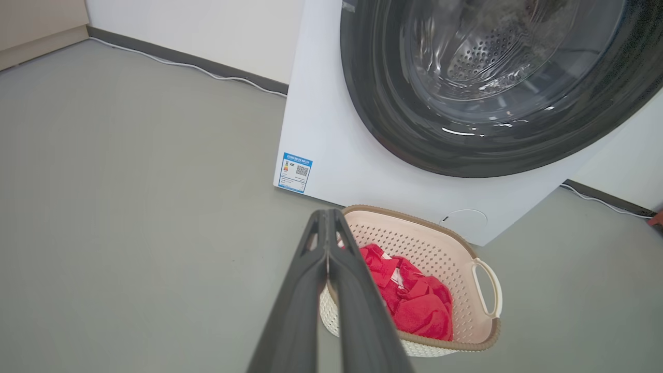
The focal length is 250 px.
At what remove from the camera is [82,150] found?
53.6cm

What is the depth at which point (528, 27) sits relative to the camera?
369mm

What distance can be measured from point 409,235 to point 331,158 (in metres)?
0.231

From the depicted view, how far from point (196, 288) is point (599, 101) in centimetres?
71.2

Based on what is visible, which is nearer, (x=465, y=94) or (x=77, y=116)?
(x=465, y=94)

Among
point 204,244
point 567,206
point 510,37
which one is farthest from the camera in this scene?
point 567,206

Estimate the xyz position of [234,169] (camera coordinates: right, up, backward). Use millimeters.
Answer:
(-246, 76, -653)

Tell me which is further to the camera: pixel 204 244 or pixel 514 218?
pixel 514 218

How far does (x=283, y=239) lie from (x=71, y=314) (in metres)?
0.344

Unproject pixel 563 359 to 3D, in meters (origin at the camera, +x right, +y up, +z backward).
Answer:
(0.517, -0.357, -0.552)

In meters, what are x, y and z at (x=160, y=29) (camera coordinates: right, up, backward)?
(-0.595, 0.590, -0.863)

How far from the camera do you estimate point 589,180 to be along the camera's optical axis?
1132mm

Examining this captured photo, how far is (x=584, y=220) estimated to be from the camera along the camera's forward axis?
107.3 cm

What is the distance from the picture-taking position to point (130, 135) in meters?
0.617

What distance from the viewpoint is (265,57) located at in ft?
2.922

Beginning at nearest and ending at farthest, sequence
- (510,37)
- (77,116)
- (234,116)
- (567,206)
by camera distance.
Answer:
(510,37) → (77,116) → (234,116) → (567,206)

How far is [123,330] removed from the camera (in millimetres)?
360

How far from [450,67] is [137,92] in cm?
85.1

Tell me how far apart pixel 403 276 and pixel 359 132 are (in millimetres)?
310

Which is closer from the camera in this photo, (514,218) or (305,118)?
(305,118)

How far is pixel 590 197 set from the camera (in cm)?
120.7

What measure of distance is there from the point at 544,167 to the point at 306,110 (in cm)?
48.2

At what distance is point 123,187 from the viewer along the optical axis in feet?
1.669
